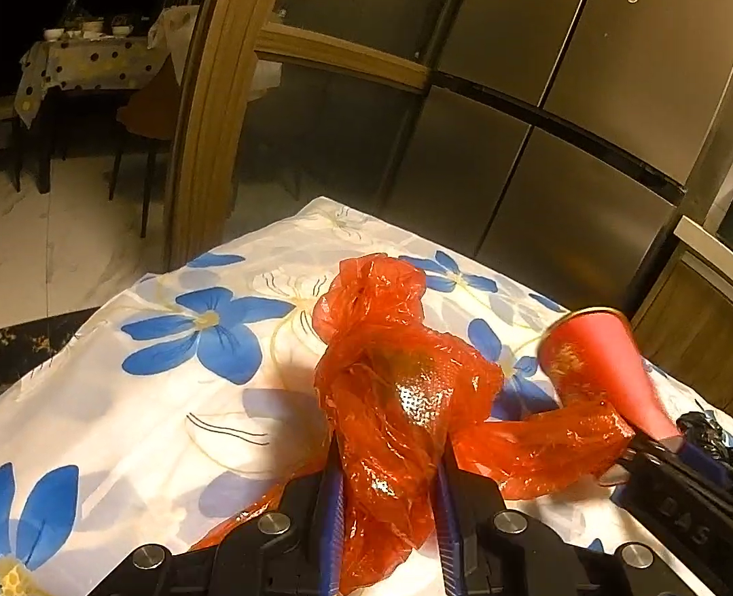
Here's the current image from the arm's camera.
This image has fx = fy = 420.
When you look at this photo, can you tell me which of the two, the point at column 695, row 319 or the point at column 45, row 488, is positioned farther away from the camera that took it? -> The point at column 695, row 319
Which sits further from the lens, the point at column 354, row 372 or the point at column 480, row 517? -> The point at column 354, row 372
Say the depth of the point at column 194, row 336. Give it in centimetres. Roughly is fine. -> 21 centimeters
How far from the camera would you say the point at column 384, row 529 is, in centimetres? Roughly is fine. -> 9 centimeters
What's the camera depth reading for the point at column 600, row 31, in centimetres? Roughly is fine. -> 65 centimeters
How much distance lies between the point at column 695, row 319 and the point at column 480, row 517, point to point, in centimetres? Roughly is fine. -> 94 centimeters
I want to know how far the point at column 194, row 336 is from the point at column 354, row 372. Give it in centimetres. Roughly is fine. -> 14 centimeters
